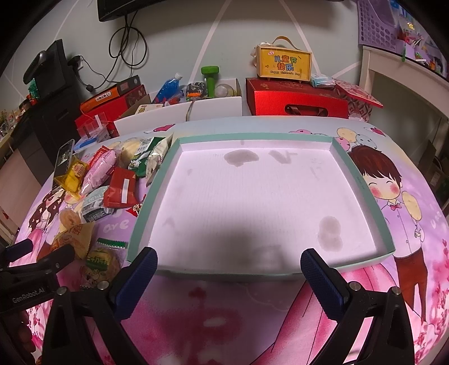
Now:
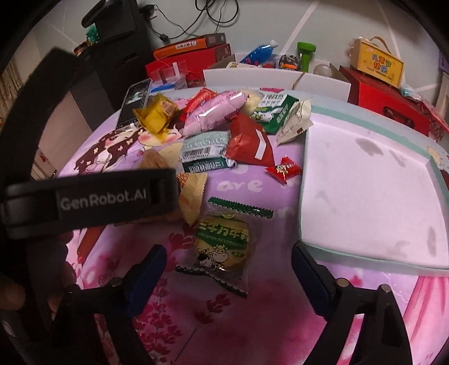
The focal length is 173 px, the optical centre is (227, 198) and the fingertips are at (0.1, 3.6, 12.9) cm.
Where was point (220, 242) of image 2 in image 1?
[95, 267]
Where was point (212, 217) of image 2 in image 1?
[93, 252]
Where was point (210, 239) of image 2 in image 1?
[91, 265]
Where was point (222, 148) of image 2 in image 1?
[101, 201]
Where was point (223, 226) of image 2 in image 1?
[97, 257]
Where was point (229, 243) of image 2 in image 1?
[99, 267]
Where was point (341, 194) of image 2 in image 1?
[188, 217]
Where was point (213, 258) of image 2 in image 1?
[92, 278]
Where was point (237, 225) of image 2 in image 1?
[103, 255]
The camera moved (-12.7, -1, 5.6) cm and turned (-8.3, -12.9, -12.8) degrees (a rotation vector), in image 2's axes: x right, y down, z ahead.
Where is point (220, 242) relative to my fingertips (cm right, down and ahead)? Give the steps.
Match in image 1: (95, 267)
Lens distortion: too large to triangulate
Depth by eye ≈ 13.6 cm
Right of the camera = (x - centre x) * depth / focal length = (220 - 227) * 13.6 / 173 = -0.6 cm
Down from the camera = (y - centre y) * depth / focal length = (242 - 198) * 13.6 / 173 = 3.5 cm
From the fingertips = (right, down, depth) - fingertips = (-0.6, 3.5, 13.6) - (0.1, 3.6, 12.9) = (-0.7, -0.1, 0.7) cm
Is that point where the fingertips would close? maybe
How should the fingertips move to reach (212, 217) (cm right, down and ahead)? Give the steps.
Match in image 1: (93, 252)
Lens distortion: too large to triangulate
Depth by eye ≈ 15.0 cm
Right of the camera = (x - centre x) * depth / focal length = (212 - 227) * 15.0 / 173 = -1.3 cm
Down from the camera = (y - centre y) * depth / focal length = (217 - 198) * 15.0 / 173 = 1.6 cm
From the fingertips = (right, down, depth) - fingertips = (-1.3, 1.6, 15.0) - (0.1, 3.6, 12.9) = (-1.4, -2.0, 2.1) cm
Is that point where the fingertips would close? no
